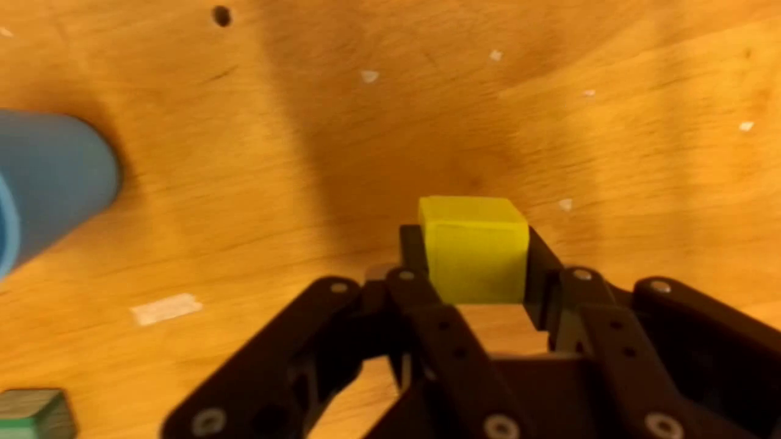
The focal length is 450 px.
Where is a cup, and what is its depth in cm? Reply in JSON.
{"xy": [57, 164], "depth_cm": 19.3}
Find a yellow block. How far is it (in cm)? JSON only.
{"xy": [478, 262], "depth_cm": 15.0}
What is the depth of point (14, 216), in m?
0.165
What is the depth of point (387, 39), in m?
0.217
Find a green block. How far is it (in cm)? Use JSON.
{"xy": [36, 414], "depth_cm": 27.1}
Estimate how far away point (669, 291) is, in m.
0.118
